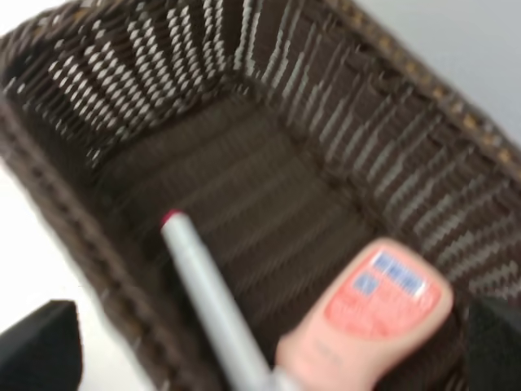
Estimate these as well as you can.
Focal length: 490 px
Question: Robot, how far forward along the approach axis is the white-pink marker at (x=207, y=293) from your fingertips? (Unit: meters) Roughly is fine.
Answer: 0.11 m

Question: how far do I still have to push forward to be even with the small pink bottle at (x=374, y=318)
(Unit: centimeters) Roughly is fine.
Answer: 11 cm

